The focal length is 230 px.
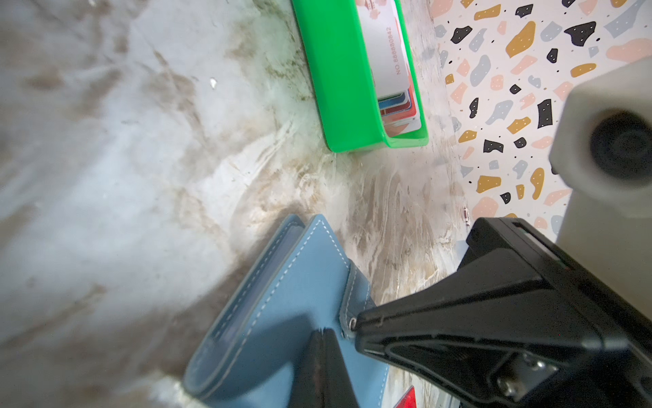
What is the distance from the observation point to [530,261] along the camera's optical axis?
99 mm

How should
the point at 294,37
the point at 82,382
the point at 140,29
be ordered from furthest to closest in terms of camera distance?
the point at 294,37 → the point at 140,29 → the point at 82,382

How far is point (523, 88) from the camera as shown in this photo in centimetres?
51.5

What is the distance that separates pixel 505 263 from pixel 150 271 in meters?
0.135

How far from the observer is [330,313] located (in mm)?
97

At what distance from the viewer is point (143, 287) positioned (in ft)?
0.219

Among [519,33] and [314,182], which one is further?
[519,33]

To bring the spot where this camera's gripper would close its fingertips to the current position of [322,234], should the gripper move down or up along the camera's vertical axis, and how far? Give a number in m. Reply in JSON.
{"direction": "up", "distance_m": 0.041}

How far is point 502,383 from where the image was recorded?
9.2cm

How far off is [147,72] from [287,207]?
2.70 inches

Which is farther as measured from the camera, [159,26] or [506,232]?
[506,232]

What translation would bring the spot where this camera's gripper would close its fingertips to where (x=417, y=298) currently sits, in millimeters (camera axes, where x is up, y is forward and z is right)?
(16, 3, 41)

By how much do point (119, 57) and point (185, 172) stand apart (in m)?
0.036

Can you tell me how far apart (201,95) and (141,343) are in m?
0.080

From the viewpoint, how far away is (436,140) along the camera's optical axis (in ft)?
1.266

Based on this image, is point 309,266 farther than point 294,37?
No

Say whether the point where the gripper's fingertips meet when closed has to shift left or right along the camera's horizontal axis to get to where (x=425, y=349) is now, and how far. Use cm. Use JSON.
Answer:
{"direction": "right", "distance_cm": 4.5}

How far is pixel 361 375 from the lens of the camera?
10.7cm

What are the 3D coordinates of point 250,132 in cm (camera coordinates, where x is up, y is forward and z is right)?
(3.3, 10.2, -3.2)

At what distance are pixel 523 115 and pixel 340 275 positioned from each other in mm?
656

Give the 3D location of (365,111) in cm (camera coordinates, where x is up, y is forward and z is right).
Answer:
(4.9, 11.9, 2.2)

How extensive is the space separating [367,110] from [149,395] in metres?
0.132

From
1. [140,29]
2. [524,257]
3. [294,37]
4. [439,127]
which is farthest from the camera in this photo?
[439,127]

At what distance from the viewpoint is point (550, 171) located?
20.06 inches

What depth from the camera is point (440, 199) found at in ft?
1.170

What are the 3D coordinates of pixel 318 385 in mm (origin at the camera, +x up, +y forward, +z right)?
(-47, 67, -1)

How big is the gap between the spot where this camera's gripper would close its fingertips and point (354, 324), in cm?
1.6
